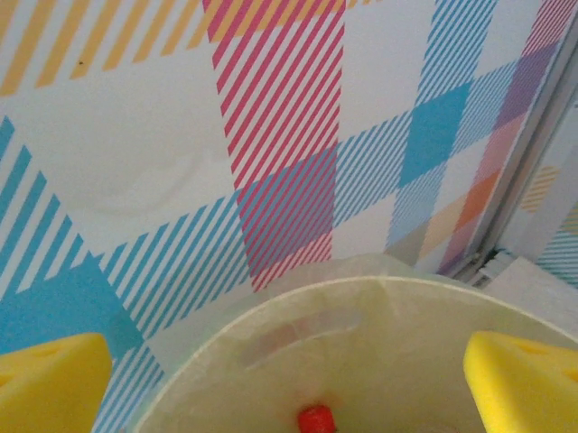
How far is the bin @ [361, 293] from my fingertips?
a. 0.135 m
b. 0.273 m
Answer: a
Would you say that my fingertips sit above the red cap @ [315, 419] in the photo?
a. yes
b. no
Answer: a
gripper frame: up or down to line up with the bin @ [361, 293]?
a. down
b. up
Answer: a
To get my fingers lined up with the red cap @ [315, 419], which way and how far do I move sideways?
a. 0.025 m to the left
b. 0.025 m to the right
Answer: b
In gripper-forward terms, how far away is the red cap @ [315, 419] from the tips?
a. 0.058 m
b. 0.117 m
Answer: b
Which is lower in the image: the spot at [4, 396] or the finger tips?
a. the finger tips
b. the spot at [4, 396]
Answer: b
